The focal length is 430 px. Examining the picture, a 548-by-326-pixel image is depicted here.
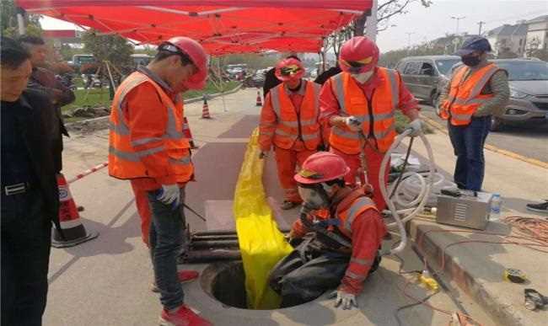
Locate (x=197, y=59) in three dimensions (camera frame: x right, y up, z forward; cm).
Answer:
(-45, 61, 251)

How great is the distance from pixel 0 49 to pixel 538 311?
128 inches

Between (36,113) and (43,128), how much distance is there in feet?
0.27

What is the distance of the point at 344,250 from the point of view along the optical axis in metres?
3.19

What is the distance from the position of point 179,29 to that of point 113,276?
18.3ft

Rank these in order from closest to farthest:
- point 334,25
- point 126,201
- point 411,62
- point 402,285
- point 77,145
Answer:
point 402,285
point 126,201
point 334,25
point 77,145
point 411,62

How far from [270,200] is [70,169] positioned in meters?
3.69

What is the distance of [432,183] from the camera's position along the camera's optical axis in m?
3.91

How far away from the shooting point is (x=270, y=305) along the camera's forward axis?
351 centimetres

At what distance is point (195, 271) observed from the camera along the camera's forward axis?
3512mm

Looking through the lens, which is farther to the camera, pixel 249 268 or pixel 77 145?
pixel 77 145

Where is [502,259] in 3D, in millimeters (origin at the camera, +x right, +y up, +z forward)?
(1773, -744, 3312)

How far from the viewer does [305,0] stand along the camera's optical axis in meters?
4.73

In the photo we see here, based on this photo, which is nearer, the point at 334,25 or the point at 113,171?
the point at 113,171

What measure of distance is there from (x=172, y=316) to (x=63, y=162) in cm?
582

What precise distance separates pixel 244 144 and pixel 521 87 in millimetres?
6337

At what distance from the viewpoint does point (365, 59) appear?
3486 millimetres

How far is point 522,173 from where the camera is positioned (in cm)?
607

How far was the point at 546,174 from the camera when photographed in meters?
6.00

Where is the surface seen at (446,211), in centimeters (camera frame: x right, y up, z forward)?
(160, -45, 398)

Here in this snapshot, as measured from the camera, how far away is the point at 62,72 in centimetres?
563

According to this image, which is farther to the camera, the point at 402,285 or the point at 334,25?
the point at 334,25

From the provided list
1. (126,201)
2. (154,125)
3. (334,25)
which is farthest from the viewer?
(334,25)
